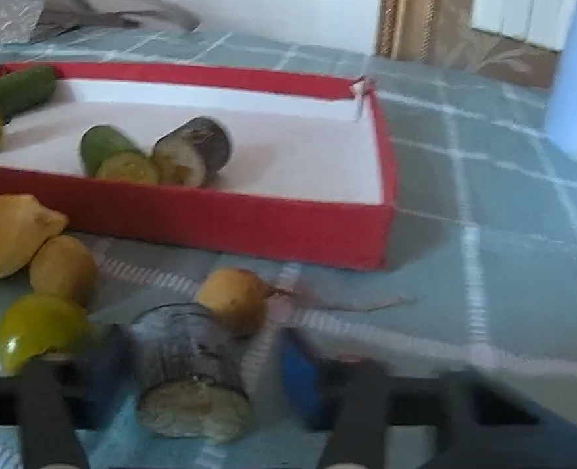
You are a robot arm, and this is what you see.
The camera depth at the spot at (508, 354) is 8 inches.
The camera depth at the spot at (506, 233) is 11 inches.
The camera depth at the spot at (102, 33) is 24 inches.
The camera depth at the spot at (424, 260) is 10 inches.
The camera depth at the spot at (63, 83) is 15 inches.
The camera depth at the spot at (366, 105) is 14 inches.
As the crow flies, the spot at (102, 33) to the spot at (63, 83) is 11 inches.
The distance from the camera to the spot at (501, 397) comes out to 3 inches.
